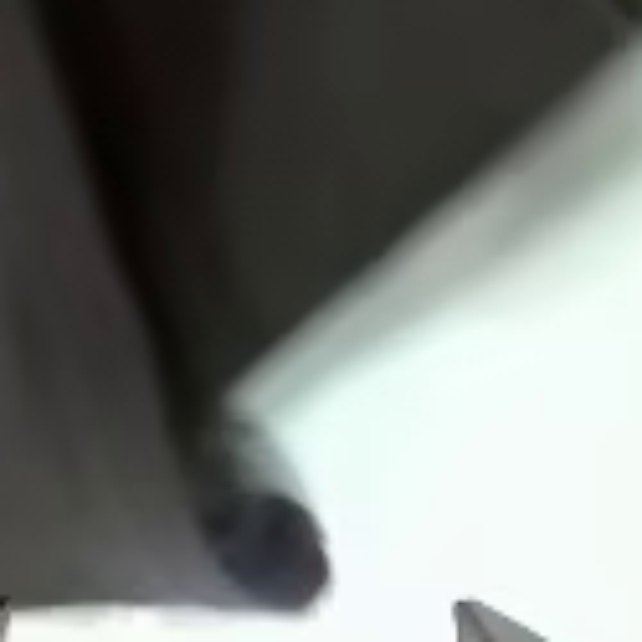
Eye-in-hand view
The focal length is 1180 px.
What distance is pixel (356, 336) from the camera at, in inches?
approximately 9.2 in
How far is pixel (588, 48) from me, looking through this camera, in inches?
approximately 7.2 in
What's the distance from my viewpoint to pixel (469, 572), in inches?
approximately 9.4 in
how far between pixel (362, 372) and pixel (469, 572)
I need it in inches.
approximately 1.8 in
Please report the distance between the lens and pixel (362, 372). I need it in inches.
approximately 9.3 in
